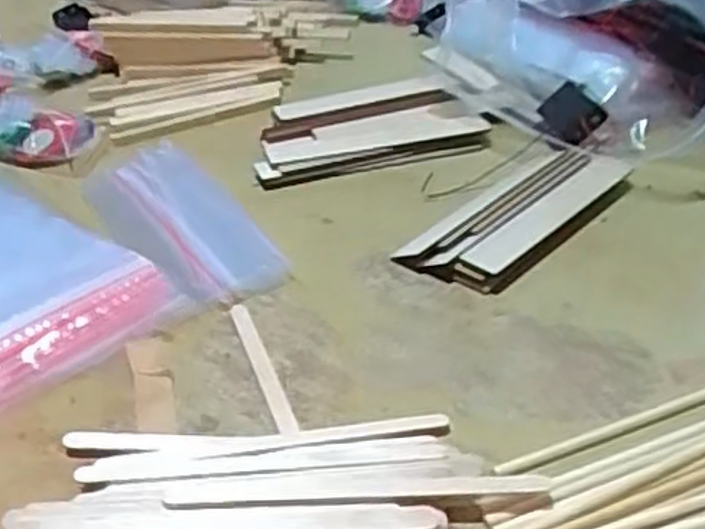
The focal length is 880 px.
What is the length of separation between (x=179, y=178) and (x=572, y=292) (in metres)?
0.266

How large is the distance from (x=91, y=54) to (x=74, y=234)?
297mm

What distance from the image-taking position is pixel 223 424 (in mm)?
414

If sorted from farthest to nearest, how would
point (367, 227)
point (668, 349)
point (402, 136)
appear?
point (402, 136), point (367, 227), point (668, 349)

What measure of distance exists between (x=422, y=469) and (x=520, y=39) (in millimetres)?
412

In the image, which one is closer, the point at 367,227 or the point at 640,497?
the point at 640,497

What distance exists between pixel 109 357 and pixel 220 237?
0.110m

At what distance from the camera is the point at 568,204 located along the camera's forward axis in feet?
1.821

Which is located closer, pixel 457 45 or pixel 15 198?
pixel 15 198

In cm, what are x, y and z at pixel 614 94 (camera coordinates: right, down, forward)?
(18.9, -12.3, 64.2)

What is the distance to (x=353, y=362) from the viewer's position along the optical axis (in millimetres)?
450

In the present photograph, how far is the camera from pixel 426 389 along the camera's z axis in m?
0.431

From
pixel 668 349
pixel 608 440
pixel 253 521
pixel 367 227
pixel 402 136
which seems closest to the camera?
pixel 253 521

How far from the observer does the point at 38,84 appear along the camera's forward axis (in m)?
0.742

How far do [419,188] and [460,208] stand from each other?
0.040 metres

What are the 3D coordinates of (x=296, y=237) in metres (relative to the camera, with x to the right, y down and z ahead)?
(-0.035, -0.017, 0.544)

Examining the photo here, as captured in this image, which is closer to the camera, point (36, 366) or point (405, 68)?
point (36, 366)

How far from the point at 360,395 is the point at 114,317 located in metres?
0.143

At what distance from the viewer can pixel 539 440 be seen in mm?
400

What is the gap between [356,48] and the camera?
808 millimetres

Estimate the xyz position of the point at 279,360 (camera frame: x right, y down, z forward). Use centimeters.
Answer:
(-3.8, 4.9, 44.9)

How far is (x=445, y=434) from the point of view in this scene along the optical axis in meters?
0.402

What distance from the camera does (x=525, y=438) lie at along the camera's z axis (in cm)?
40.0
